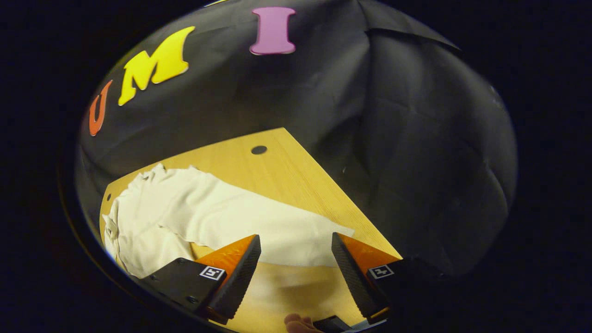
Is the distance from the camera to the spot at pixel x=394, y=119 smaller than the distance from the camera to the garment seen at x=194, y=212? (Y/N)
N
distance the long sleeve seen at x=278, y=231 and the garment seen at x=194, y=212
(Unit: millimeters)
roughly 195 millimeters
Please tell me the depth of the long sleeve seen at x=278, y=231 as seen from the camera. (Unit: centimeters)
roughly 23 centimeters
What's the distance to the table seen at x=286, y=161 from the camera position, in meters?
roughly 0.41 meters
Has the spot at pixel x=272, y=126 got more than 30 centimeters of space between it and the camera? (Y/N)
Y
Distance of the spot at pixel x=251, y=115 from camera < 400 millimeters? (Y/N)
N
